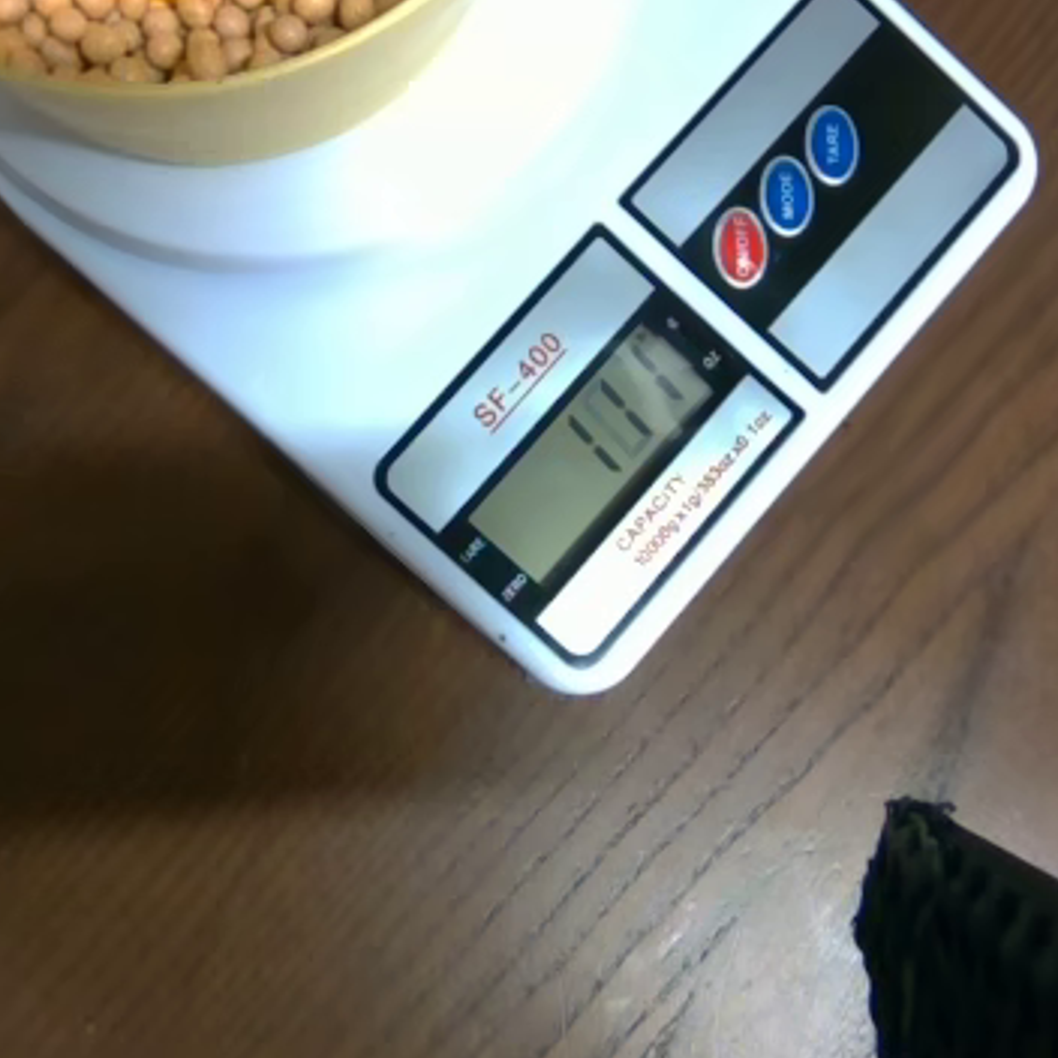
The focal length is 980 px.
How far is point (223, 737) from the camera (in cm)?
19.5
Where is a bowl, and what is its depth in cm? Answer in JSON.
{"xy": [244, 118], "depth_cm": 15.1}
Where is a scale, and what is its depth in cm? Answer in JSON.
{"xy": [551, 302], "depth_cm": 18.7}
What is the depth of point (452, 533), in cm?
18.2
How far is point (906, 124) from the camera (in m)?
0.196
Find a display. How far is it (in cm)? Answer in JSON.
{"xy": [644, 392], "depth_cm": 18.8}
